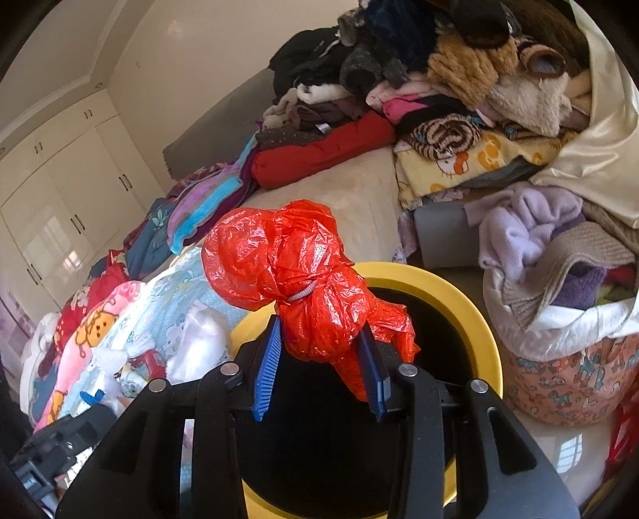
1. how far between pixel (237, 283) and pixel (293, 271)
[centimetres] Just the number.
3
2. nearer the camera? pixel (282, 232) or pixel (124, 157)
pixel (282, 232)
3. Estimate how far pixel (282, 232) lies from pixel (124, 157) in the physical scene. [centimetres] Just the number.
339
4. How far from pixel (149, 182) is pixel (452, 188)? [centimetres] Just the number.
328
